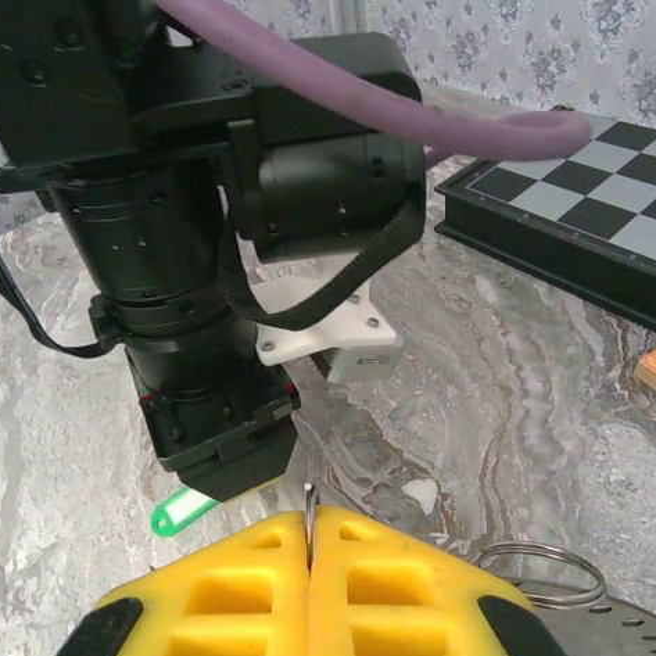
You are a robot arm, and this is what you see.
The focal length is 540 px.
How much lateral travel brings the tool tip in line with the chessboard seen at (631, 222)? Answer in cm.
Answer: Close to 23.2 centimetres to the right.
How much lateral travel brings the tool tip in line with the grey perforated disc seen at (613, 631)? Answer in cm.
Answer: Close to 14.1 centimetres to the right.
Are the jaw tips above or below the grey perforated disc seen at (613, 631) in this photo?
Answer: In the photo, the jaw tips are above the grey perforated disc seen at (613, 631).
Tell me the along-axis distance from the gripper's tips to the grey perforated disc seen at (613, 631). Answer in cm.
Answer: 9.3 centimetres in the pointing direction.
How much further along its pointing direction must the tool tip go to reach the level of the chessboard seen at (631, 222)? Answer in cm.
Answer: Roughly 30.5 centimetres ahead of the tips.
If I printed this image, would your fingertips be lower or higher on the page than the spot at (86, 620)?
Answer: In the image, the fingertips appear higher than the spot at (86, 620).
